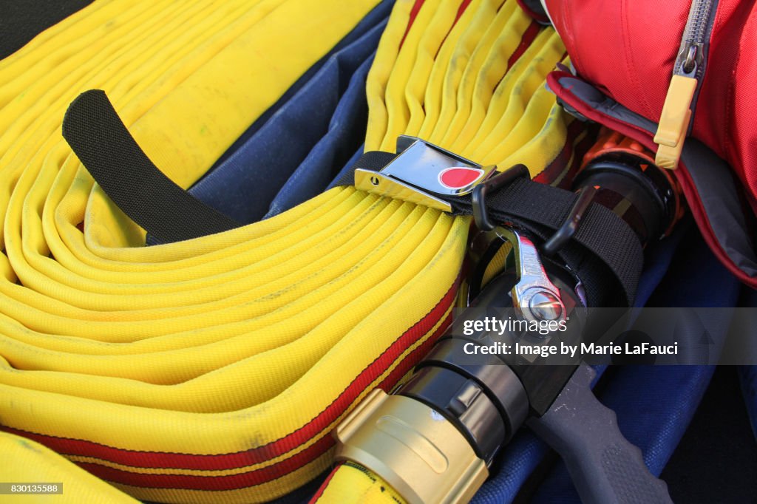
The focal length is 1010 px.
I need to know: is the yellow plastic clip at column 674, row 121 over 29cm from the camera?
yep

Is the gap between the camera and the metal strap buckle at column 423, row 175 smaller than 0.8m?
yep

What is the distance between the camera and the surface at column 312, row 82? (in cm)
Close to 66.0cm.

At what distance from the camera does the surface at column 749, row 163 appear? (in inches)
I'd estimate 20.6in.

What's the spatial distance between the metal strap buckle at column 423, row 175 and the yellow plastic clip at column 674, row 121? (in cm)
Looks like 13.4cm.

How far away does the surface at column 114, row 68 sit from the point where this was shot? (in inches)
Estimated at 25.3in.

